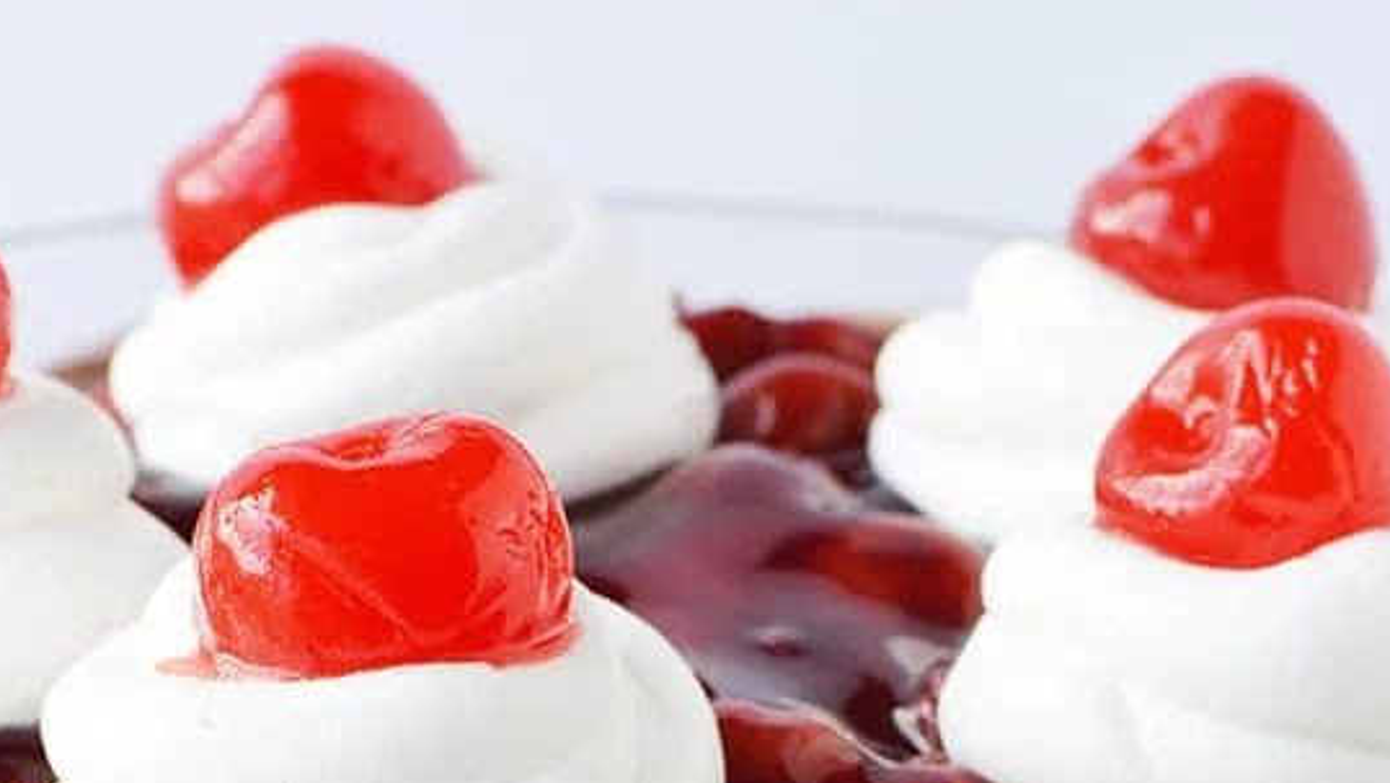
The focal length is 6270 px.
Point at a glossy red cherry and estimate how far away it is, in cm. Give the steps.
Location: (386, 551)
Edges: (200, 572), (567, 536)
Apparent span = sqrt((567 - 200)^2 + (572 - 536)^2) = 369 px
Actual span: about 2.8 cm
Depth = focal length * actual span / apparent span = 6270 * 2.8 / 369 = 47.6 cm
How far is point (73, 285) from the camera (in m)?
0.666
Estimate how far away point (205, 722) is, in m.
0.476
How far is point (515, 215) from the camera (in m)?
0.599
